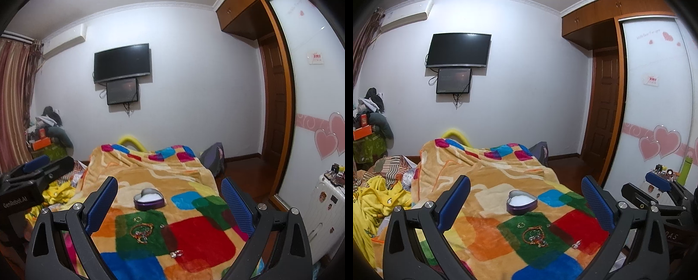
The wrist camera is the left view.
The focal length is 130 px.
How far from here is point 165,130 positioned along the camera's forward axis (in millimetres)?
1662

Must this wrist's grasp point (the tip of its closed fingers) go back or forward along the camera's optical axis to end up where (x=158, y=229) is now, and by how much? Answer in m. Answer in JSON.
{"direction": "forward", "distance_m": 0.172}

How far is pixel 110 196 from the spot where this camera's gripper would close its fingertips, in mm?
60

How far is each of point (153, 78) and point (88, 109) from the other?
36.93 inches

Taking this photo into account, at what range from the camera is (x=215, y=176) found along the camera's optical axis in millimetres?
1494

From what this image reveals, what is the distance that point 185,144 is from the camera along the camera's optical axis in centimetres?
173.3

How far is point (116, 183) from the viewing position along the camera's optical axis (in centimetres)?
10.8

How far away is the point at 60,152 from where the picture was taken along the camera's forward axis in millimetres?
1412

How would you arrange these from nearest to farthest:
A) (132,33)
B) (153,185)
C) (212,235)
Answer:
(212,235)
(153,185)
(132,33)

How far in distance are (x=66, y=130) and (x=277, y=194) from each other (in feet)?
8.83

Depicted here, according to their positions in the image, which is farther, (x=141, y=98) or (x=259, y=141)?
(x=259, y=141)

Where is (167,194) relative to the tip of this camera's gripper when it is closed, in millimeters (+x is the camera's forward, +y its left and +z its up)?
(339, 4, -155)

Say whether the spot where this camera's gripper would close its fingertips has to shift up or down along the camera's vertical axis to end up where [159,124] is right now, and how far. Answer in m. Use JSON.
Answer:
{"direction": "up", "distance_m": 0.258}

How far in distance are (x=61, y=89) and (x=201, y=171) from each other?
2.08 metres

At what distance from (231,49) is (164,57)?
997mm

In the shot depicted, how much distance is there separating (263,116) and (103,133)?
7.750 feet

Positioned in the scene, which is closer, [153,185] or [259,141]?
[153,185]

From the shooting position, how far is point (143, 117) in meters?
1.60

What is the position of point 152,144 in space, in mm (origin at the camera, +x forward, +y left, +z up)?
(1695, 200, -20)

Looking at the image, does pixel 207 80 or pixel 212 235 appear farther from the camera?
pixel 207 80

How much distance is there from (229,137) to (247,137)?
331 mm

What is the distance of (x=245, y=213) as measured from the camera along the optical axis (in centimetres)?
6.8

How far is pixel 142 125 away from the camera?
5.323ft

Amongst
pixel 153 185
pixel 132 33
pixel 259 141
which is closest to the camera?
pixel 153 185

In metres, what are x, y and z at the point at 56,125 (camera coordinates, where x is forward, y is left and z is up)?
(1.350, 1.541, 0.231)

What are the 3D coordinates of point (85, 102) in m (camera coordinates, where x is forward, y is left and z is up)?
(1.462, 1.086, 0.528)

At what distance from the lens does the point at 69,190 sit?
576mm
